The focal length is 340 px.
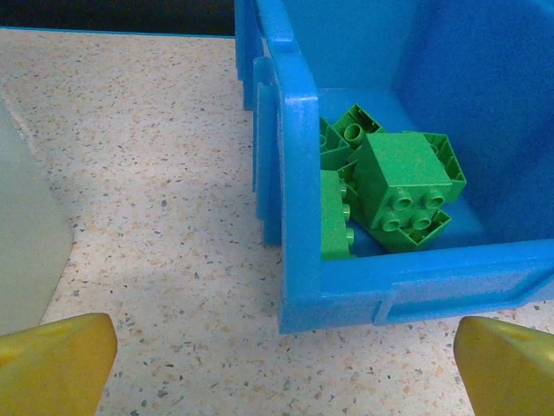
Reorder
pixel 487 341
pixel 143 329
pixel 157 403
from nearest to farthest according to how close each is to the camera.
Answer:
pixel 487 341 < pixel 157 403 < pixel 143 329

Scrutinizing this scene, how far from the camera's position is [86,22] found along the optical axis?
0.397m

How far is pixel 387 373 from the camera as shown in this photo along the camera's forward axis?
0.512 ft

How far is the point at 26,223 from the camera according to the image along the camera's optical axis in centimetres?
14.9

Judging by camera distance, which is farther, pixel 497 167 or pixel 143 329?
pixel 497 167

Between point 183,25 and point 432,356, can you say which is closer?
point 432,356

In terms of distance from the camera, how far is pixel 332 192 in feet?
0.592

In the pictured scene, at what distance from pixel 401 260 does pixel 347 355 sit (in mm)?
59

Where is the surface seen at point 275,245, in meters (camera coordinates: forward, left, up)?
(0.196, 0.001, -0.021)

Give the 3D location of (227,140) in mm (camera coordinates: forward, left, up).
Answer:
(260, 38, 51)

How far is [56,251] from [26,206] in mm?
34

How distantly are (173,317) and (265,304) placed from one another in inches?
1.79

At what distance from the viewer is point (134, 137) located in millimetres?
256

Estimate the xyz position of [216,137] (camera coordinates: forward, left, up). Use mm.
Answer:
(263, 46, 54)

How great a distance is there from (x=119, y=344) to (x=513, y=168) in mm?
222

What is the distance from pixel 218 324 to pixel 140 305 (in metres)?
0.041

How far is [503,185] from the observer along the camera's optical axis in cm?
19.4

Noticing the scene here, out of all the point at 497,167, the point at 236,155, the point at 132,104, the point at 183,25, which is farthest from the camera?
the point at 183,25

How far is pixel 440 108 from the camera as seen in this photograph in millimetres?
247

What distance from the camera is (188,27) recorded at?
1.336 feet

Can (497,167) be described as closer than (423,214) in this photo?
No

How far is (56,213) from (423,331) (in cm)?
19.5

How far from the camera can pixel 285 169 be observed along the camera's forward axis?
10.5cm
